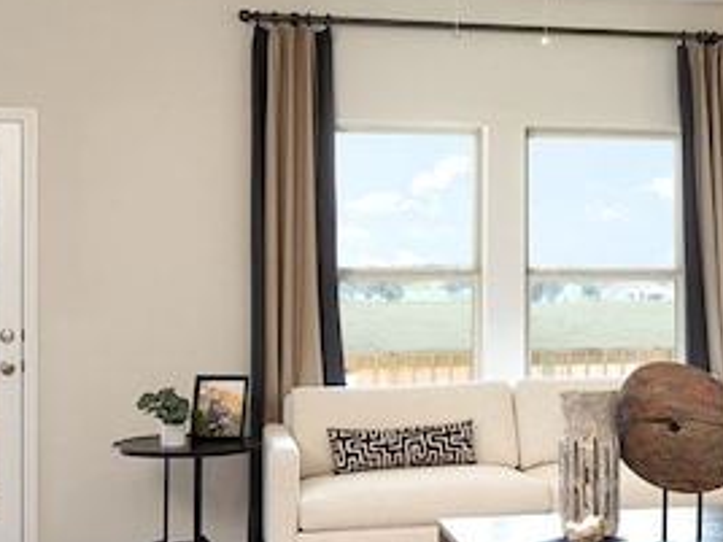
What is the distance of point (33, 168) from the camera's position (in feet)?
19.8

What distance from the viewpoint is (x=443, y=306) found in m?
6.31

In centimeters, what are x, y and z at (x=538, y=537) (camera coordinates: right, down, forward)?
(54, 82, 396)

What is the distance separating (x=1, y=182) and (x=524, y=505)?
106 inches

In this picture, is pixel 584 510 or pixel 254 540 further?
pixel 254 540

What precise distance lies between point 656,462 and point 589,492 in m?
0.23

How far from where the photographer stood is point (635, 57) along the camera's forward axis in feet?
20.9

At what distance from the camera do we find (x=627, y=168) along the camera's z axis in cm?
645

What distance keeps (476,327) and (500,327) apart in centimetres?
12

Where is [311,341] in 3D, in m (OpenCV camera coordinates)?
(-0.22, 0.32, 6.01)

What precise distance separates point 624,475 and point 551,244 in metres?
1.36

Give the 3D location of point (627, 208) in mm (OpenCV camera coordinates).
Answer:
(1319, -312, 6445)

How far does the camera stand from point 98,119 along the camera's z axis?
608cm

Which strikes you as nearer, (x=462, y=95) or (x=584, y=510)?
(x=584, y=510)

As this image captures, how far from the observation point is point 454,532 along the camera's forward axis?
4146 millimetres

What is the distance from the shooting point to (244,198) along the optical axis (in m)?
6.15

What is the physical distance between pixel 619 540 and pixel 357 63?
10.4 feet

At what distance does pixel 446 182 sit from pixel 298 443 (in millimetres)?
1517

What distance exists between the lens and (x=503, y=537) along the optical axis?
158 inches

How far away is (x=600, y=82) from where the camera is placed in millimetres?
6358

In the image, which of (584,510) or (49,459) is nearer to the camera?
(584,510)
